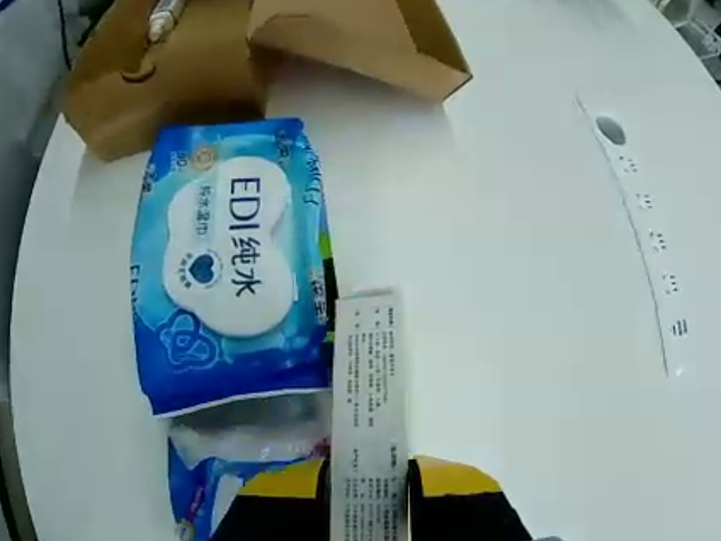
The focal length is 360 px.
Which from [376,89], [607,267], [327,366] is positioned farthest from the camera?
[376,89]

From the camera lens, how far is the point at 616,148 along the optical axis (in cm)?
28.2

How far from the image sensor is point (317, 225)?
198mm

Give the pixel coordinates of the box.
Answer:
[249, 21]

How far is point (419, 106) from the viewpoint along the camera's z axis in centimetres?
27.5

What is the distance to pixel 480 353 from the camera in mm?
214

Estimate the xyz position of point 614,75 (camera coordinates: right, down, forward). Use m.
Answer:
(0.326, -0.266, 0.329)

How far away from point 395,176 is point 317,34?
114mm

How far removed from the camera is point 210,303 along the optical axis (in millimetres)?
173

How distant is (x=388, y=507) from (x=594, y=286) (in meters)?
0.229

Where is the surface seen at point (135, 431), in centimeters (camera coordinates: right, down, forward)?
(-15.2, 10.3, 18.7)

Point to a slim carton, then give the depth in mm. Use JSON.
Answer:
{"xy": [369, 429], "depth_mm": 113}

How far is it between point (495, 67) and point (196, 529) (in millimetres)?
433

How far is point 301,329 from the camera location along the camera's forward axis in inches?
6.94

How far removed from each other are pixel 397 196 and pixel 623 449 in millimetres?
261

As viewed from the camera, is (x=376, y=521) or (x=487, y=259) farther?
(x=487, y=259)

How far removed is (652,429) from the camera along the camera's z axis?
0.650ft

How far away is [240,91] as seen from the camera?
0.722 feet

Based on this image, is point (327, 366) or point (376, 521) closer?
point (376, 521)
